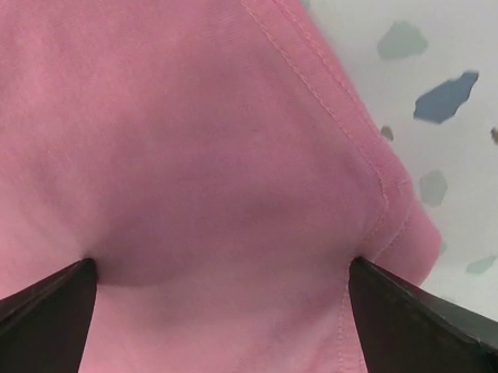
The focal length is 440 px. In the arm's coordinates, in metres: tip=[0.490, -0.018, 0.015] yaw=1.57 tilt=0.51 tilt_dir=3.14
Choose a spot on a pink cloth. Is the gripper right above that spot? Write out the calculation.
Pink cloth: at (135, 105)
Spot straight below the gripper: (221, 268)
Error right in the image ≈ -0.025 m
Error up in the image ≈ 0.054 m
Image right, in the arm's axes = (cos(yaw), sin(yaw)) = (cos(1.57), sin(1.57)) = (0.001, 1.000)
Image up, in the arm's axes = (-sin(yaw), cos(yaw)) = (-1.000, 0.001)
Move = error right · image right + error up · image up = -0.025 · (0.001, 1.000) + 0.054 · (-1.000, 0.001) = (-0.054, -0.025) m
Goal = tip + move = (0.490, -0.018) + (-0.054, -0.025) = (0.436, -0.043) m
Distance to move = √((-0.054)² + (-0.025)²) = 0.060 m
Lined up (within 0.02 m)? 0.060 ≥ 0.02, so no
